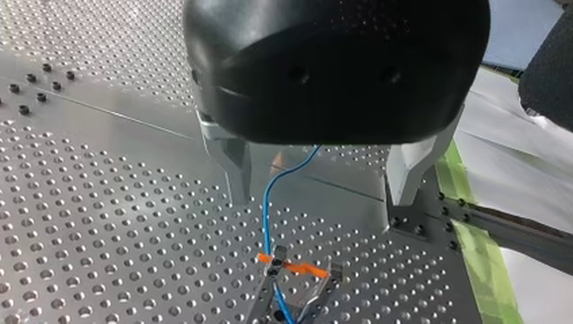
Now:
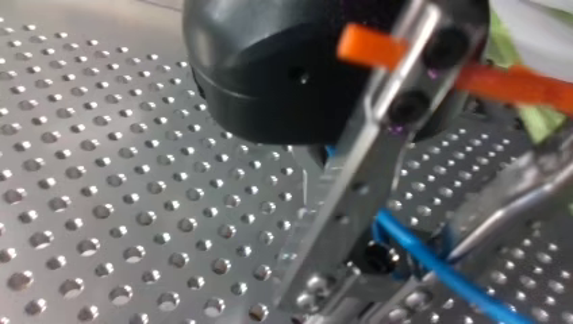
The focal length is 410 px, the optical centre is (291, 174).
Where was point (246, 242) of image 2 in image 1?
[241, 311]
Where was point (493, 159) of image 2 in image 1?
[427, 271]
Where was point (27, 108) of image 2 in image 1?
[121, 213]
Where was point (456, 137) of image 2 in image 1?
[401, 252]
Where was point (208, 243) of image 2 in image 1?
[218, 310]
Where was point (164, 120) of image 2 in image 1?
[200, 226]
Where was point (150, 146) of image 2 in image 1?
[190, 243]
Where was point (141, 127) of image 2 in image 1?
[186, 230]
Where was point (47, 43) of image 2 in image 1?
[135, 169]
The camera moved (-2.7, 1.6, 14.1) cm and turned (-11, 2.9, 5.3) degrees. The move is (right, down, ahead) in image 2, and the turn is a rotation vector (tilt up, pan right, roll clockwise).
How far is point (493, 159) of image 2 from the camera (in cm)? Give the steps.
Match in image 1: (427, 271)
Lens distortion: small
With the camera's turn undone = (427, 271) rotated by (11, -2.9, -5.3) degrees = (406, 178)
Disparity in x = 406 − 493 = -87 px
Pixels from centre = 406 − 291 = 115 px
Depth = (focal length × move right − pixels from centre × move ahead) / disparity = (410 × (-2.7) − 115 × 14.1) / (-87) = (-1107 − 1621.5) / (-87) = -2728.5 / (-87) = 31.4 cm
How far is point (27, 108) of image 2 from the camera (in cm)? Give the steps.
Match in image 1: (121, 213)
Lens distortion: small
With the camera's turn undone = (121, 213) rotated by (11, -2.9, -5.3) degrees = (98, 151)
Disparity in x = 98 − 27 = 71 px
Pixels from centre = 98 − 291 = -193 px
Depth = (focal length × move right − pixels from centre × move ahead) / disparity = (410 × (-2.7) − (-193) × 14.1) / 71 = (-1107 − (-2721.3)) / 71 = 1614.3 / 71 = 22.7 cm
